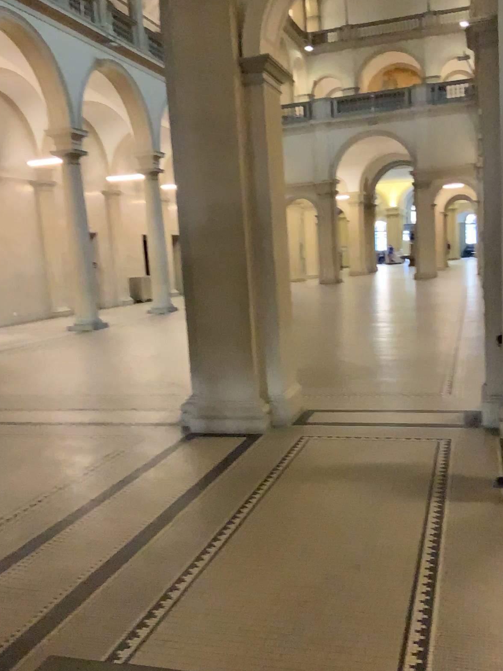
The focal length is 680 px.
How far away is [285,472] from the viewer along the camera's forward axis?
15.6ft

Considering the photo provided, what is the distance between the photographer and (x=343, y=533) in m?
3.63

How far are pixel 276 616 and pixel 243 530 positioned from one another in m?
0.96

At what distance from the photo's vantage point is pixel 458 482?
428 cm

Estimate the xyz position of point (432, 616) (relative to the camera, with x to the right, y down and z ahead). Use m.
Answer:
(0.74, 1.15, 2.74)

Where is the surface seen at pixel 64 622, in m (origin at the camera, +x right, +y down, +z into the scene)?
(-0.81, 1.24, 2.92)

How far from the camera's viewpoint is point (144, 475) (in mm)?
4943

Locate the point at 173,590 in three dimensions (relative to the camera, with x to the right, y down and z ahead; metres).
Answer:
(-0.36, 1.19, 3.13)

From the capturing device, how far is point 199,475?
4861mm

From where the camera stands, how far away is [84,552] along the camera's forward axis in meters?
3.63

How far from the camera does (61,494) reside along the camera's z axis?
15.2 feet

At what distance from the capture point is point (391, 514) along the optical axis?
383cm

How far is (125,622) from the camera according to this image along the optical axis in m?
2.88
